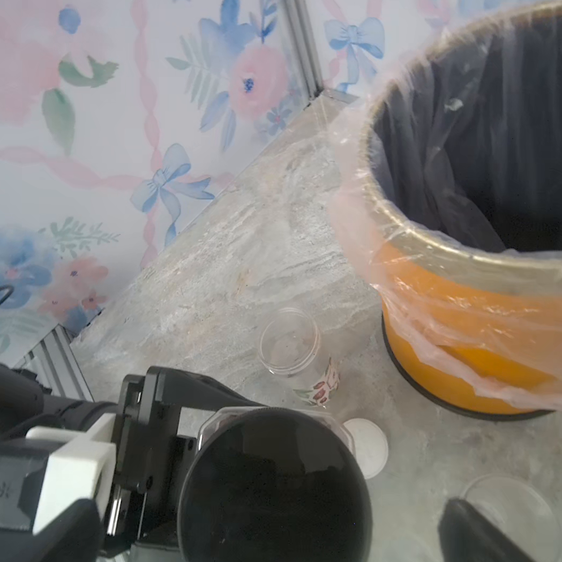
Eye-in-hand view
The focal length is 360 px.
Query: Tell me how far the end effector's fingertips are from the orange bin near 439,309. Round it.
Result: 19 centimetres.
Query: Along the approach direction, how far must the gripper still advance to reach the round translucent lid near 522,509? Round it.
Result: 18 centimetres.
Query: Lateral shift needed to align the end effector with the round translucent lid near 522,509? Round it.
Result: 25 centimetres to the right.
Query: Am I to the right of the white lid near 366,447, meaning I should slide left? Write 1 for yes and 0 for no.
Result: 0
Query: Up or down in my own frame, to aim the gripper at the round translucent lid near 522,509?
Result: Down.
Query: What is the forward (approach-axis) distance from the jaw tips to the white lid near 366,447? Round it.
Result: 25 centimetres.
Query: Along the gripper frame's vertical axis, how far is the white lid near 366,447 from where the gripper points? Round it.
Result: 24 centimetres down.
